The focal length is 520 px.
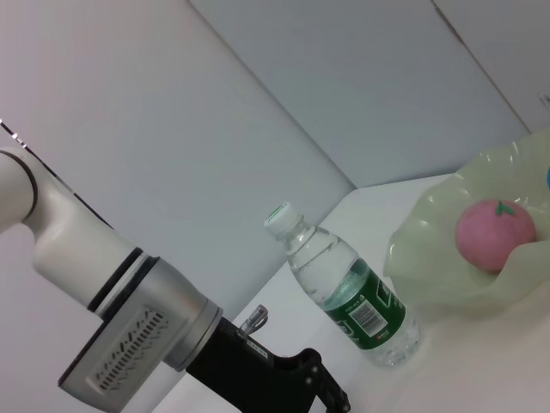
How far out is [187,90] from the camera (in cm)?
88.1

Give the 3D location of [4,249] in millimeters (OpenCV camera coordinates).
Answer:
(-412, 63, 785)

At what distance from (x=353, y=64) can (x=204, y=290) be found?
0.45 metres

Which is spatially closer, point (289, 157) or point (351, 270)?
point (351, 270)

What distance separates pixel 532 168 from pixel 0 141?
2.390ft

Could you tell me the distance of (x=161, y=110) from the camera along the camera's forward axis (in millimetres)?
869

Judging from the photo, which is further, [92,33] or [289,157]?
[289,157]

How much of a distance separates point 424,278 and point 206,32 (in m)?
0.59

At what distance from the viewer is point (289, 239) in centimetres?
45.9

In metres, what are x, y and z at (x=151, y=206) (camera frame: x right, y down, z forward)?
(-0.215, -0.003, 0.868)

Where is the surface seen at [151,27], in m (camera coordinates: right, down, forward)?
(-0.212, -0.295, 0.861)

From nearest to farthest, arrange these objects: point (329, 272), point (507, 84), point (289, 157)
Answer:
point (329, 272), point (507, 84), point (289, 157)

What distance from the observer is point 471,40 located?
1.797 feet

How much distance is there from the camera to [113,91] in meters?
0.84

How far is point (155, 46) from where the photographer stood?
864 millimetres

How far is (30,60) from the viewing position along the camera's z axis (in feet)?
2.65

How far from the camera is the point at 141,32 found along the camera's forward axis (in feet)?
2.81

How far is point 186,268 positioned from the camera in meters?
0.89

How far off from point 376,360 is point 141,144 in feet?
1.80

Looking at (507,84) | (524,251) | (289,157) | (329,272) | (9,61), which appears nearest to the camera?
(524,251)

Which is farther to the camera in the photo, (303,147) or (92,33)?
(303,147)

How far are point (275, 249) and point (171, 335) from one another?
22.19 inches

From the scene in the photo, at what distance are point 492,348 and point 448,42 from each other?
330 mm
